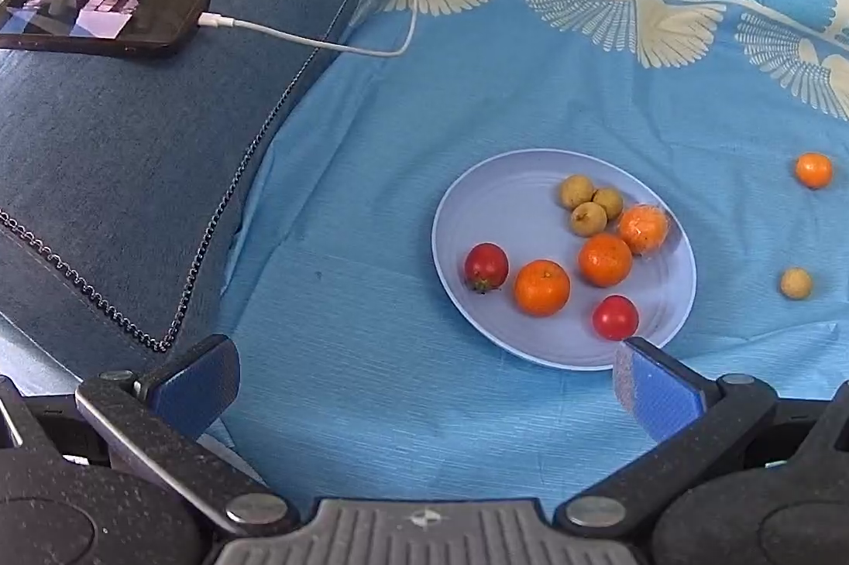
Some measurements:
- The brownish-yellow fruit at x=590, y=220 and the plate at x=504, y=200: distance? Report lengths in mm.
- About 67 millimetres.
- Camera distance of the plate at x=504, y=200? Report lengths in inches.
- Roughly 17.1 inches from the viewpoint.
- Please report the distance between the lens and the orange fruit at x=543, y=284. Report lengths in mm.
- 363 millimetres from the camera.
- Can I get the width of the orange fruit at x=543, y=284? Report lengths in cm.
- I'd say 3.7 centimetres.
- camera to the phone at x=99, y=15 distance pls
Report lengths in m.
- I'd estimate 0.307 metres.
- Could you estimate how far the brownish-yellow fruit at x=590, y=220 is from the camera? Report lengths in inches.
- The brownish-yellow fruit at x=590, y=220 sits about 16.2 inches away.
